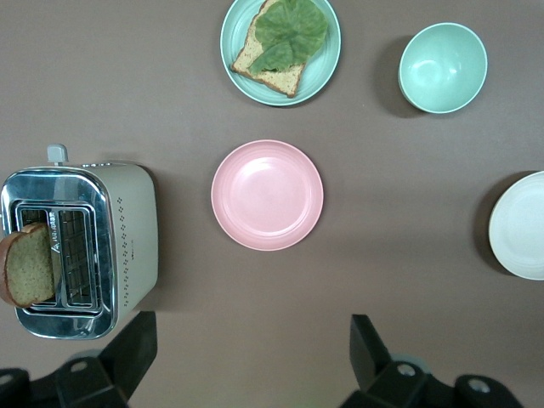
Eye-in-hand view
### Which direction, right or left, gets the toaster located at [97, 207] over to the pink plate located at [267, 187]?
Right

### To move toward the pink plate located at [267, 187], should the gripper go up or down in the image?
Up

